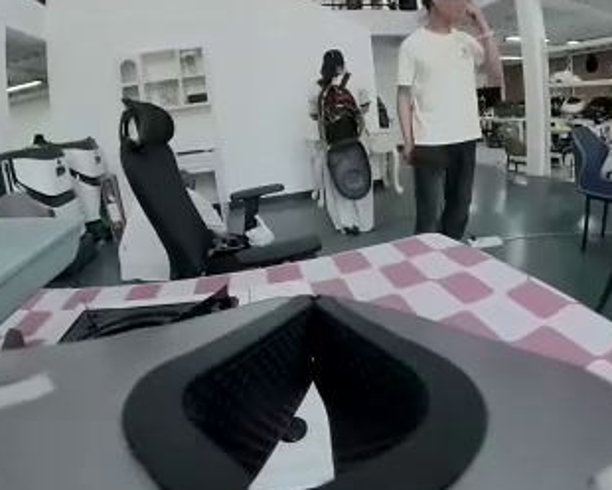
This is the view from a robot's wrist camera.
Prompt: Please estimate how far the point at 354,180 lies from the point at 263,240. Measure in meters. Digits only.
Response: 1.390

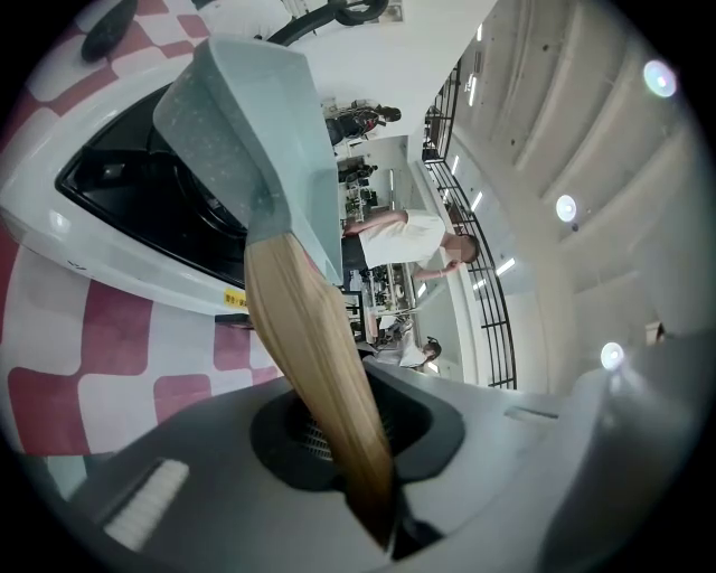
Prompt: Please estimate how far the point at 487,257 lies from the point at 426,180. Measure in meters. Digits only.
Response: 2.638

